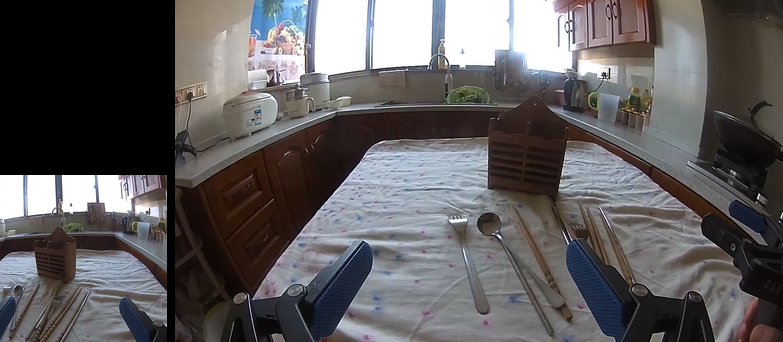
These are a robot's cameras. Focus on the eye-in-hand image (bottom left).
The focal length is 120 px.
How far away does the metal chopstick @ [76, 314] sit from the point where this was shot? No need to be exact. Tell me briefly.
Looks like 272 mm.
Judging from the image, how far is the brown wooden utensil holder @ [55, 258] from the metal chopstick @ [76, 314]? No need to be exact. Tell me briefly.
Approximately 209 mm.
The brown wooden utensil holder @ [55, 258] — depth? No need to be exact. Tell me briefly.
Approximately 420 mm.
